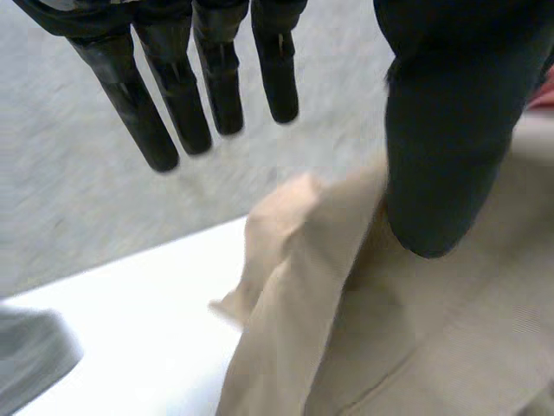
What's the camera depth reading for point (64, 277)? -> The distance between the camera and point (64, 277) comes out to 60.9 cm.
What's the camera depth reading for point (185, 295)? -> The distance between the camera and point (185, 295) comes out to 43.9 cm.
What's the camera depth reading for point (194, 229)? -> The distance between the camera and point (194, 229) comes out to 70.5 cm.
